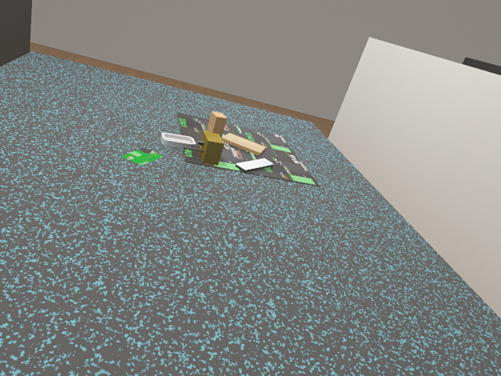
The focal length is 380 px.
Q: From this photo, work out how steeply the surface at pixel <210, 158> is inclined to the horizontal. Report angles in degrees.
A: 90
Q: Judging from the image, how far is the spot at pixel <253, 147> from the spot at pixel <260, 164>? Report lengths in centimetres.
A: 11.0
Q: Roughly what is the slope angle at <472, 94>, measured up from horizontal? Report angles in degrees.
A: 90
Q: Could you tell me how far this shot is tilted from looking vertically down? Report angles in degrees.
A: 66
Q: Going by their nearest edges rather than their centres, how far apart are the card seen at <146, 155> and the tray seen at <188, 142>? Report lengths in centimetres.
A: 5.5
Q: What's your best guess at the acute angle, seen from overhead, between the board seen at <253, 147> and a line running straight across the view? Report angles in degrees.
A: 17
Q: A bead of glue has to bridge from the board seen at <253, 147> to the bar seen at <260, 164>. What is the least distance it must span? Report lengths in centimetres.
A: 3.4
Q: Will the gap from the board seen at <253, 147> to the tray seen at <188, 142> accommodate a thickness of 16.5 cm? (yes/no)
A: no
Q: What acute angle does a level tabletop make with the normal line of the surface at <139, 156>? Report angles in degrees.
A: 90
